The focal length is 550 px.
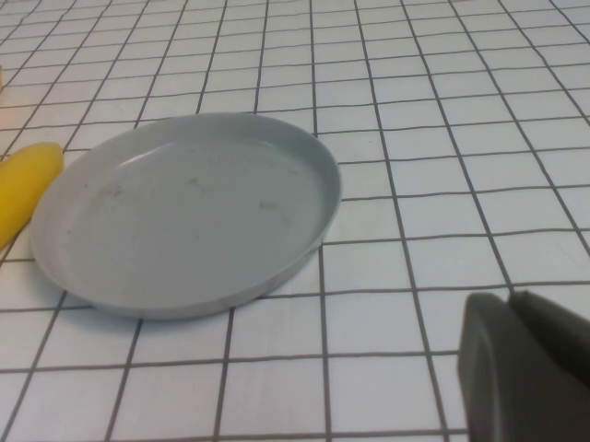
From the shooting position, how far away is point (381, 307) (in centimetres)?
27.5

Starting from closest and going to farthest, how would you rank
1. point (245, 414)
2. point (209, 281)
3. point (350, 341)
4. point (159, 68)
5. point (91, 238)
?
point (245, 414)
point (350, 341)
point (209, 281)
point (91, 238)
point (159, 68)

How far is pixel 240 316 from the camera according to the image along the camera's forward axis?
0.910 ft

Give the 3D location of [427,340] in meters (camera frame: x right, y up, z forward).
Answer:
(0.065, -0.053, 0.258)

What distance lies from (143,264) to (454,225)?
17.6 centimetres

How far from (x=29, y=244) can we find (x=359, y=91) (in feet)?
0.859

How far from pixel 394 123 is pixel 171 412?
0.254 metres

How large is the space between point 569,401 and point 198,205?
0.286 meters

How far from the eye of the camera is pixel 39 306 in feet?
0.966

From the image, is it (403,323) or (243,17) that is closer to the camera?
(403,323)

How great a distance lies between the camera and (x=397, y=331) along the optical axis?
0.866 ft

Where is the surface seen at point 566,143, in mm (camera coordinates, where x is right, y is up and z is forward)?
(183, 55, 366)

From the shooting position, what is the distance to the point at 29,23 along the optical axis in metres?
0.608

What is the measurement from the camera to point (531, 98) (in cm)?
41.1

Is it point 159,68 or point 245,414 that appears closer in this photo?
point 245,414

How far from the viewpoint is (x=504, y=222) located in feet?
1.031

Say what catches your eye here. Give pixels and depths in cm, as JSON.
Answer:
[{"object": "grey plate", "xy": [184, 212], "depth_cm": 33.9}]

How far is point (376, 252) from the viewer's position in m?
0.304
